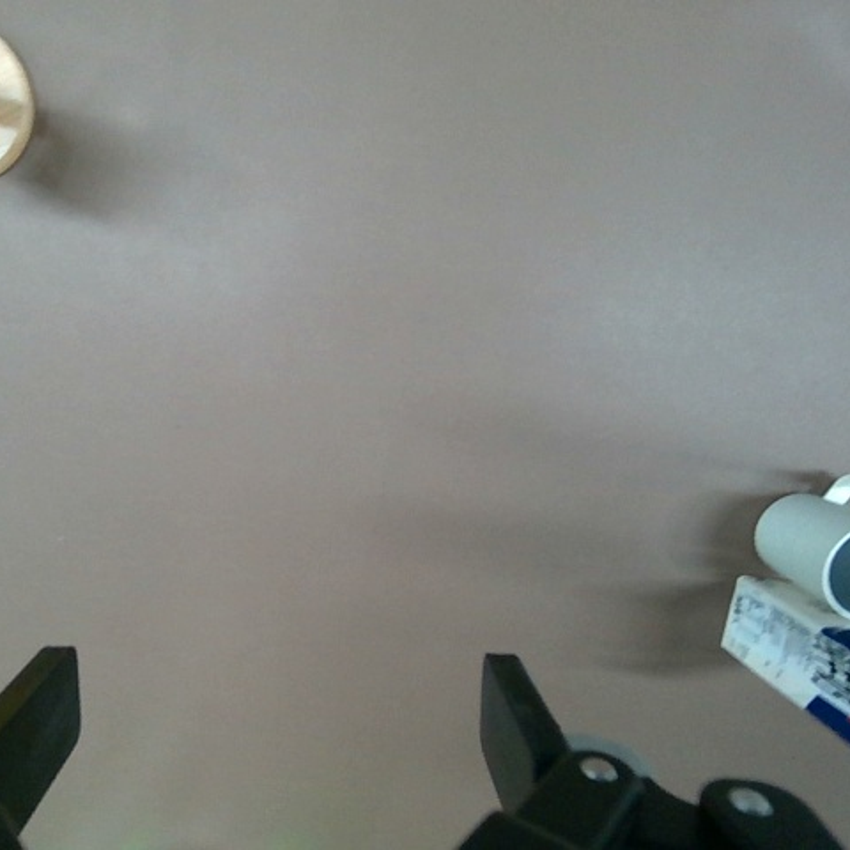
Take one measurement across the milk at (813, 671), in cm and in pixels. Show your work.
Physical size ≈ 8.0 cm
Edges: (791, 702), (849, 622)
Apparent size = √((849 − 791)² + (702 − 622)²) = 99 px
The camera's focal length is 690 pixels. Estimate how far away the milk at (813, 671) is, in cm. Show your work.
Distance from the camera = focal length × physical size / apparent size = 690 × 8.0 / 99 = 55.8 cm
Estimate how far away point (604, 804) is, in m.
0.096
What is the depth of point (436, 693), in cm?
65.3
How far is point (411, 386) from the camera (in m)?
0.607
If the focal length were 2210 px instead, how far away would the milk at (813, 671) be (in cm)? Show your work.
Distance from the camera = focal length × physical size / apparent size = 2210 × 8.0 / 99 = 178.6 cm
